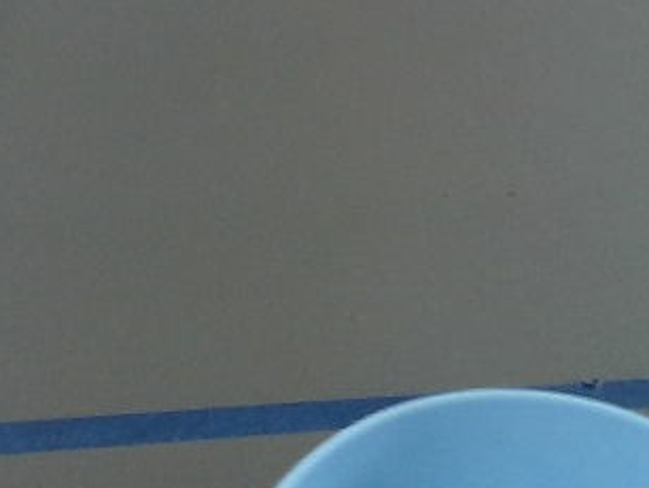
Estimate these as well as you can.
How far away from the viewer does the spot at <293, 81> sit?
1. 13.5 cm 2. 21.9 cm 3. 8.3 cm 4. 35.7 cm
4

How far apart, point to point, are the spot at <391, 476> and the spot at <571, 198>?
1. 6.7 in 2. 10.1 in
1

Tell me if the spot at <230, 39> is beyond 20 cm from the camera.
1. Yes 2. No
1

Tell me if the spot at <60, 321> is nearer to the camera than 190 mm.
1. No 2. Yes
1

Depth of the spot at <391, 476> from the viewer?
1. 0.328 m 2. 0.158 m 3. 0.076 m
2

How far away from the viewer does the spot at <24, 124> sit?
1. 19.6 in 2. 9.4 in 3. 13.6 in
3

